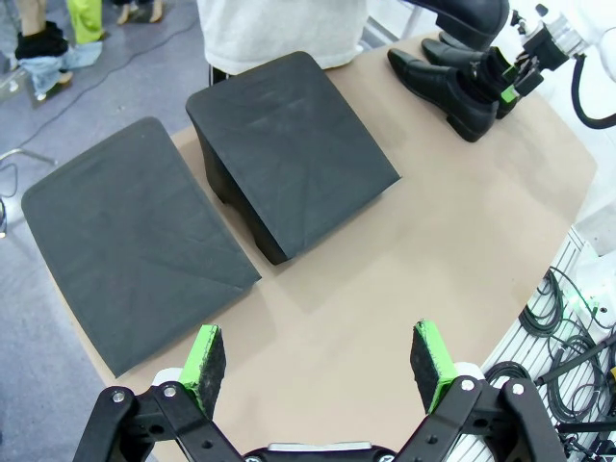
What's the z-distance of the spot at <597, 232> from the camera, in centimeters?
155.6
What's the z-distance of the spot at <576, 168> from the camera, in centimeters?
70.3
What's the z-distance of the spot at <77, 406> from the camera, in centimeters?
103.2
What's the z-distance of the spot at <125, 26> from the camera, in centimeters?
186.7
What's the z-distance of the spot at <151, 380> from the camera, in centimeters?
38.3
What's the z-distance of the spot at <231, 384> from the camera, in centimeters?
40.6
